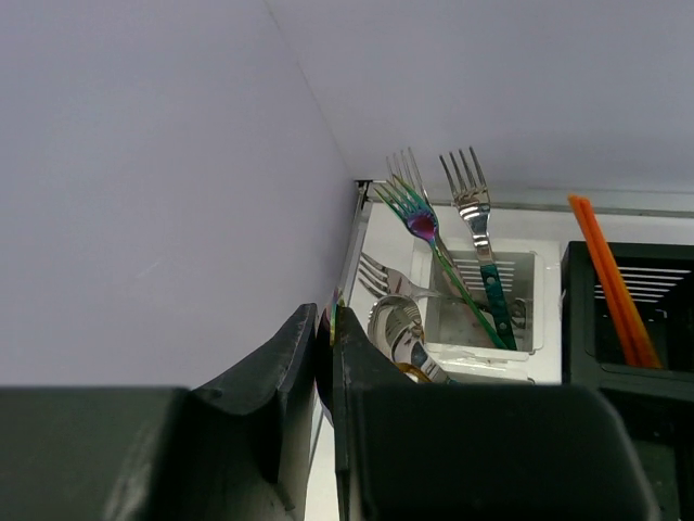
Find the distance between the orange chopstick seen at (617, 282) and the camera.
28.5cm
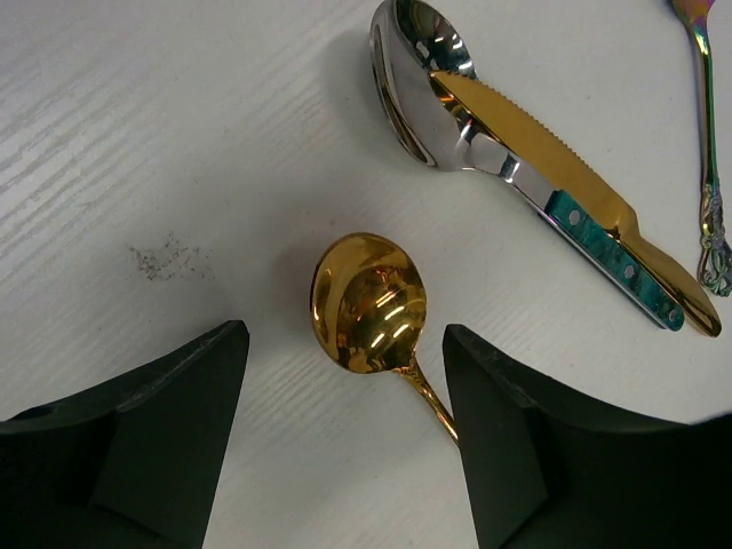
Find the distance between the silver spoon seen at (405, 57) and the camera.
12.4cm
